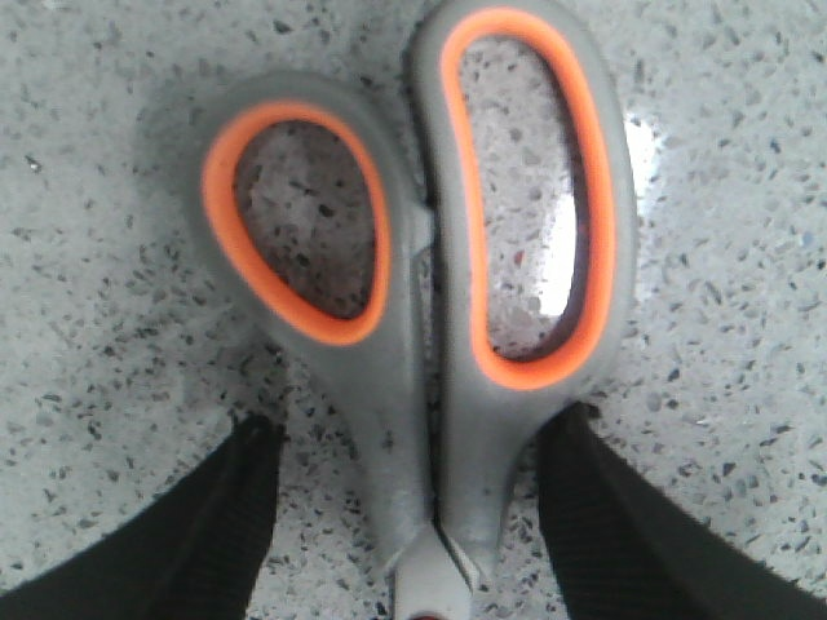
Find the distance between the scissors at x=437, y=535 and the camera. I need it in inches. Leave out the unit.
5

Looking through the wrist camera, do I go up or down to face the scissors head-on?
down

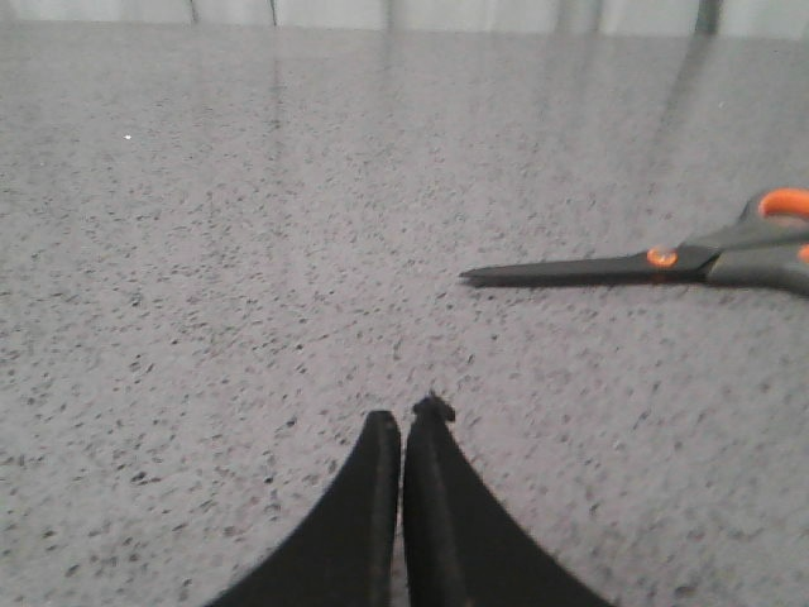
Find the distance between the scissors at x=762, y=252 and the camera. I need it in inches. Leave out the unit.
10

